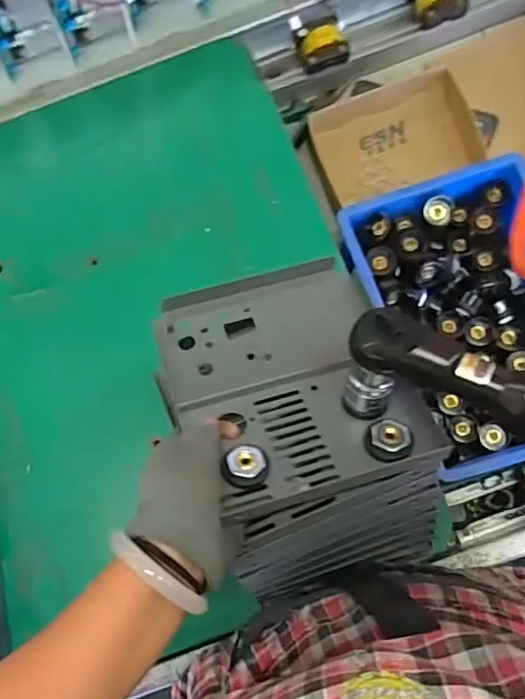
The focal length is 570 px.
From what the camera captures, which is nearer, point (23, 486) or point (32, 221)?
point (23, 486)

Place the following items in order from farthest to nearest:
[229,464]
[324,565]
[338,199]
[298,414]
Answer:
1. [338,199]
2. [324,565]
3. [298,414]
4. [229,464]

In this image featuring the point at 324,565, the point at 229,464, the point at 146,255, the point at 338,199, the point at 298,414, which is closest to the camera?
the point at 229,464

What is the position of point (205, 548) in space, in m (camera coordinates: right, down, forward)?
(-0.032, 0.113, 0.309)

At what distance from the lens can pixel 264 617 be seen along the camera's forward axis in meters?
0.403

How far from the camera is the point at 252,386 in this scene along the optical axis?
40.6cm

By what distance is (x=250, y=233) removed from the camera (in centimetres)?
61.5

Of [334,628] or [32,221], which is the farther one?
[32,221]

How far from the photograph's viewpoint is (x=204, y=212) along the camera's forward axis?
2.067 ft

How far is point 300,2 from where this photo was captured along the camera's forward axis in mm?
700

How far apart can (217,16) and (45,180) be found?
269mm

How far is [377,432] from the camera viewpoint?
14.61 inches

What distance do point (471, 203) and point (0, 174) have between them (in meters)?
0.522

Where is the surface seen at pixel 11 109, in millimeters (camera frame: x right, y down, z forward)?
(-291, -274, 683)

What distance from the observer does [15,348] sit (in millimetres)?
582

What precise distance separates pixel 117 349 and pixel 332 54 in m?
0.425

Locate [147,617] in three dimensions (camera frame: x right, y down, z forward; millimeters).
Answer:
(-60, 141, 281)

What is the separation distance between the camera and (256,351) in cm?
41.6

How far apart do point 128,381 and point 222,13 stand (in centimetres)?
43.6

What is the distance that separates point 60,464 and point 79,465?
0.020 meters

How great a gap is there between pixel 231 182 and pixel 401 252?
7.81 inches

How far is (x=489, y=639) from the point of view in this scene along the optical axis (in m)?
0.250

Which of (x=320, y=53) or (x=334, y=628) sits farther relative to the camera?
(x=320, y=53)
